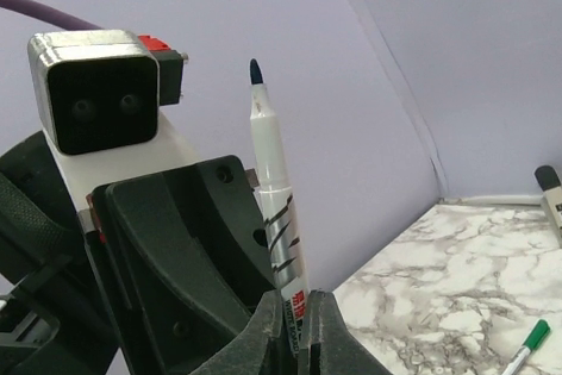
Q1. In a swap of the white pen located at x=278, y=205 and the green-capped pen located at x=539, y=332, is the green-capped pen located at x=539, y=332's trip across the image toward the left or right?
A1. left

Q2. In the camera view, does sliding the white pen located at x=278, y=205 away from the green-capped pen located at x=539, y=332 mean moving it left or right?
A2. left

Q3. If they were matching objects, which would take up fewer pixels in this wrist-camera shot, the green-capped pen located at x=539, y=332 or the white pen located at x=278, y=205?
A3. the green-capped pen

Q4. Does the white pen located at x=278, y=205 fail to be farther from the camera than the green-capped pen located at x=539, y=332?
A4. yes

